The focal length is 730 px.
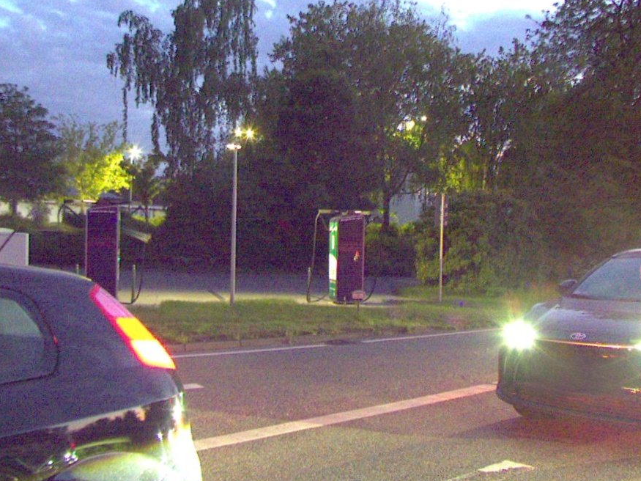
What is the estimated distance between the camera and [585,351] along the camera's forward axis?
235 inches

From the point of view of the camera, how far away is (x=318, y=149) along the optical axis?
36939mm

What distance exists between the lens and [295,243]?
3599 cm

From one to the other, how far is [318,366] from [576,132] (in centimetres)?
2708

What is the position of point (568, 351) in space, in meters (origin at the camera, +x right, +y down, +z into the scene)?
(2.01, 0.88, 6.17)

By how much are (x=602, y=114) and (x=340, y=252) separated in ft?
66.5

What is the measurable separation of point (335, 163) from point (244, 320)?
79.0ft

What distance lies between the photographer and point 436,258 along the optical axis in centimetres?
2423

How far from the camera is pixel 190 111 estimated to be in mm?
34732

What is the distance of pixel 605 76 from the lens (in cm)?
3488

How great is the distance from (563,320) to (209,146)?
2899cm

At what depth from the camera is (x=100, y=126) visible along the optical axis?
226 feet

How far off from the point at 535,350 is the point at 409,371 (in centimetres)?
342

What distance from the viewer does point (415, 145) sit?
4686 centimetres

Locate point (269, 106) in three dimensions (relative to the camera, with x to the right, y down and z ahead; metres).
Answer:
(-2.60, -6.53, 36.88)

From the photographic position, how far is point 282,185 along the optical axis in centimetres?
3681

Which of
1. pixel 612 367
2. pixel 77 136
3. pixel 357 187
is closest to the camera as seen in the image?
pixel 612 367

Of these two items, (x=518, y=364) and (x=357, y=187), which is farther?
(x=357, y=187)

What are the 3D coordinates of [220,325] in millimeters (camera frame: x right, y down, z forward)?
(-1807, 1466, 12999)

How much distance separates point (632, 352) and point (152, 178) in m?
52.2

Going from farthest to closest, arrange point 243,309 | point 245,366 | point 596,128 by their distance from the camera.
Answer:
point 596,128 > point 243,309 > point 245,366

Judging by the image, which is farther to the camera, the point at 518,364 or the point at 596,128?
the point at 596,128

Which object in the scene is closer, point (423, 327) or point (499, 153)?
point (423, 327)
